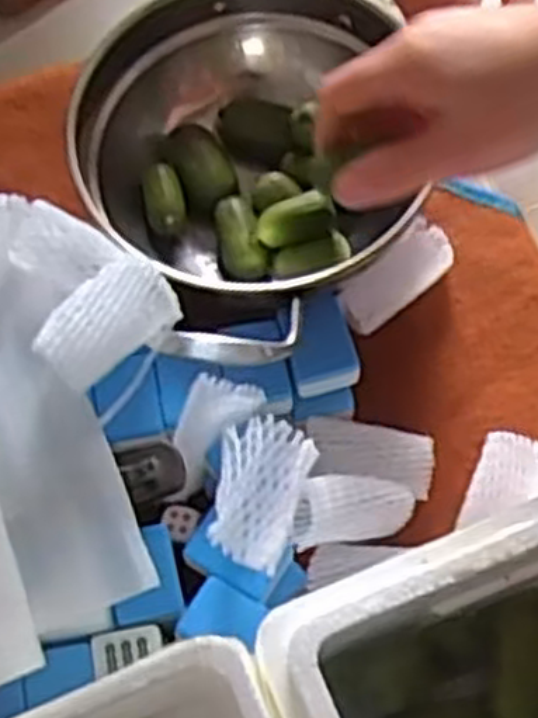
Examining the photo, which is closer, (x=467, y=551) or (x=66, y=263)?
(x=467, y=551)

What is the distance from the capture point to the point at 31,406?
17.95 inches

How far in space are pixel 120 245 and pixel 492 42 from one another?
177 mm

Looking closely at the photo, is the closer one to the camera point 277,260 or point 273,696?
point 273,696

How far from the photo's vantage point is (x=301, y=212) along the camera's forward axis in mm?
533

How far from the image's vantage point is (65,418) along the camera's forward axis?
455 mm

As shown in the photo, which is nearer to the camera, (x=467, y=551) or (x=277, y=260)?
(x=467, y=551)

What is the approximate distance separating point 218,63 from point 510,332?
0.21 m

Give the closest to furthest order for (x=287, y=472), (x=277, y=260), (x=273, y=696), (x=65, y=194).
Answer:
1. (x=273, y=696)
2. (x=287, y=472)
3. (x=277, y=260)
4. (x=65, y=194)

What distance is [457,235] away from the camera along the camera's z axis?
57.0 cm

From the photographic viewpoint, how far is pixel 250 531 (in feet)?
1.42

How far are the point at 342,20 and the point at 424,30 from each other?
0.16 metres

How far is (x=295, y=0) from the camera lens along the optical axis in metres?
0.58

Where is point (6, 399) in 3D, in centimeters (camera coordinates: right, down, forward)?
(-11.5, 1.8, 45.5)

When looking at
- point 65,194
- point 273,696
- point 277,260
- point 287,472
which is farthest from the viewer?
point 65,194

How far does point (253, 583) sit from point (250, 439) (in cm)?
6.9

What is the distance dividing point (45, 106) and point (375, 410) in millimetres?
264

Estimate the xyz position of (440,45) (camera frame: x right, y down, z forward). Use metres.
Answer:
(0.066, -0.119, 0.421)

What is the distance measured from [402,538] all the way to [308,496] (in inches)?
2.31

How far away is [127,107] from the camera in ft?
1.89

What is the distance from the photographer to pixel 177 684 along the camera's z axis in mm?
382

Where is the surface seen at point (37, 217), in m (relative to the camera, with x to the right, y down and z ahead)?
(-0.102, -0.061, 0.468)

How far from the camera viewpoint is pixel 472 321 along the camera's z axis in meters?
0.55
